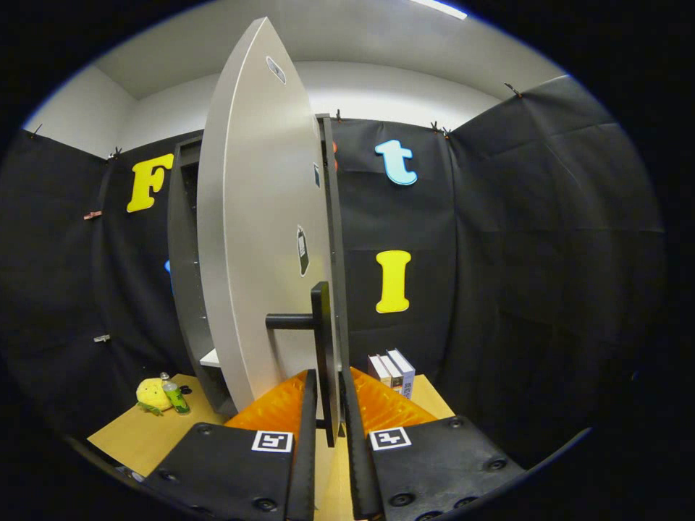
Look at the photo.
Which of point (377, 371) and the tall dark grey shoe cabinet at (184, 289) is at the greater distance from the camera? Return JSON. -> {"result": "point (377, 371)"}
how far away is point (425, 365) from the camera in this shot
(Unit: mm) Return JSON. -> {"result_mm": 1003}
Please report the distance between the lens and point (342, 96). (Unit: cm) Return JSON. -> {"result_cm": 93.3}
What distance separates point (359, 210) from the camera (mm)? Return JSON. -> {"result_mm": 946}
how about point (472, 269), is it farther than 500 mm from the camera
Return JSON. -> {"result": true}
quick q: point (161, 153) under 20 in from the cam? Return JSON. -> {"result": false}
